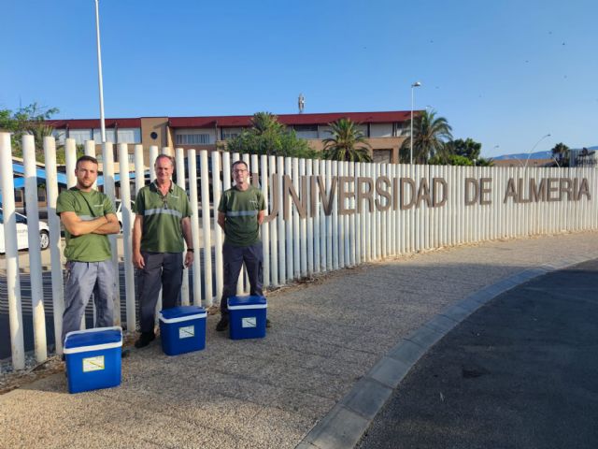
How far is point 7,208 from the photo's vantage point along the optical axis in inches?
161

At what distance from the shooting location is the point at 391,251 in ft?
33.9

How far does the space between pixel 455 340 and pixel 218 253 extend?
332 centimetres

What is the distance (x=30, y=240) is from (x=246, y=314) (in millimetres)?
2178

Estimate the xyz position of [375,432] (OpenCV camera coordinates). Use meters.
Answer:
(0.54, 1.47, 3.22)

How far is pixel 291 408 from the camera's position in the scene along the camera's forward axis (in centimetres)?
341

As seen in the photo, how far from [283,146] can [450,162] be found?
24.8 meters

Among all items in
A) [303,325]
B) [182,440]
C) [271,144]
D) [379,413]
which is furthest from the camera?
[271,144]

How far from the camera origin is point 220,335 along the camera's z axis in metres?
5.09

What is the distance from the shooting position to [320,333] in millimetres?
5121

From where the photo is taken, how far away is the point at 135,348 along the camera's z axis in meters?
4.64

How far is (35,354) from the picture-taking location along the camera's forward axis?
171 inches

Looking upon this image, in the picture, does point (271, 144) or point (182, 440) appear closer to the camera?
point (182, 440)

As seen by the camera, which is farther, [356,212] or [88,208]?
[356,212]

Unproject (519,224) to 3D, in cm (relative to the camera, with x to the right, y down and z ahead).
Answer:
(674, 1, 1393)

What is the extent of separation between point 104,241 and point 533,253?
10.1 meters

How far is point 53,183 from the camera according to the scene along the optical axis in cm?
436

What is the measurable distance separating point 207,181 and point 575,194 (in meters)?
13.9

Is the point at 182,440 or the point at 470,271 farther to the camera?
the point at 470,271

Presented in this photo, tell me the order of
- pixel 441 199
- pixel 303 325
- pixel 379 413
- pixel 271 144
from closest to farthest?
pixel 379 413 → pixel 303 325 → pixel 441 199 → pixel 271 144

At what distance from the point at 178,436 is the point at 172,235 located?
6.97 feet

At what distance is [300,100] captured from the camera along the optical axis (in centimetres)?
6744

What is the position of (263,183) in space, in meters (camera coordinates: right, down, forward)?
(-0.54, -0.63, 6.99)
